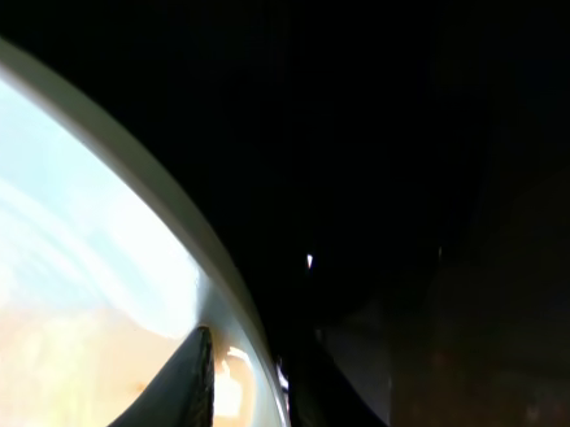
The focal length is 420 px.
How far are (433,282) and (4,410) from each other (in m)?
0.142

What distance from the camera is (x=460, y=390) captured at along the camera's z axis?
0.334 feet

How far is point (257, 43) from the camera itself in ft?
0.227

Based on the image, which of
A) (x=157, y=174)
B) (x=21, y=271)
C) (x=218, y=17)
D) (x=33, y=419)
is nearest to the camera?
(x=218, y=17)

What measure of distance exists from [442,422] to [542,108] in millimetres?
79

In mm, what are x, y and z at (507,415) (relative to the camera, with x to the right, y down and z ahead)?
(52, 48, 104)

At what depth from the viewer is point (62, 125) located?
83mm

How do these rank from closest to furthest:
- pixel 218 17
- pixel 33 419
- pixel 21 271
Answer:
pixel 218 17 → pixel 21 271 → pixel 33 419

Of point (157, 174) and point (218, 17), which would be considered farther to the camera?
point (157, 174)

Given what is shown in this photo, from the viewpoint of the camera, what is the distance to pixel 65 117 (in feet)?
0.270

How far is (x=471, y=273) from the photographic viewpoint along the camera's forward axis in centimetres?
8.6

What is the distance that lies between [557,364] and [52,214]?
119 millimetres

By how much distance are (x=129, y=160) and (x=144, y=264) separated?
0.090ft

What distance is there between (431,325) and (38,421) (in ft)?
0.420

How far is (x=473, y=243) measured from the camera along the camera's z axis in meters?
0.083

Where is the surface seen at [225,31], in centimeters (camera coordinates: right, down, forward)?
(-1.0, -3.0, 6.9)

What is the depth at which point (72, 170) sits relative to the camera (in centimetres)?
9.0

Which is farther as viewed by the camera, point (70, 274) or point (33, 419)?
point (33, 419)

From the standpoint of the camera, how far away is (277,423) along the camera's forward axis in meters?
0.105

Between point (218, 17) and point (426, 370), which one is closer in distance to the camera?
point (218, 17)

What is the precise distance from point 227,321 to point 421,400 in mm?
51

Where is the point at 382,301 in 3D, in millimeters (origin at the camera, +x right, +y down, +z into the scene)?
(20, 19, 92)

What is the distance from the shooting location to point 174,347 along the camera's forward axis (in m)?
0.110
